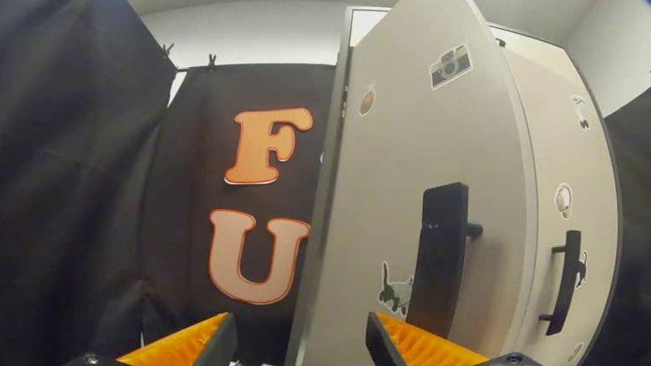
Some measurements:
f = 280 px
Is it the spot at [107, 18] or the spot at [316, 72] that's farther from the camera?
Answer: The spot at [316, 72].
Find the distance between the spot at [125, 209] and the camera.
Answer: About 75.8 cm.
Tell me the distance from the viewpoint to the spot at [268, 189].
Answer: About 92.1 cm.
